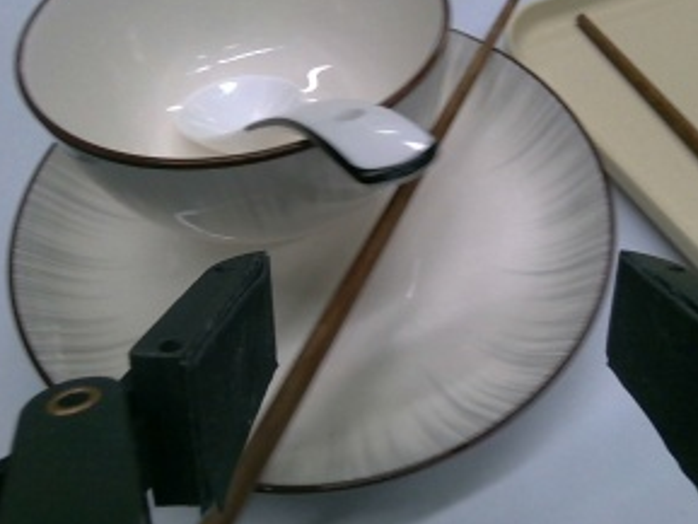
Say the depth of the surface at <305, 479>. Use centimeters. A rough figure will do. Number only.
12
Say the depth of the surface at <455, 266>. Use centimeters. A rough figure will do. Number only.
17
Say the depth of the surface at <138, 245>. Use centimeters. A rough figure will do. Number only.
19
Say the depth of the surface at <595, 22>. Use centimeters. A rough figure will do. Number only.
24
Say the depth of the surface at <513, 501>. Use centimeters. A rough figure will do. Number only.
14
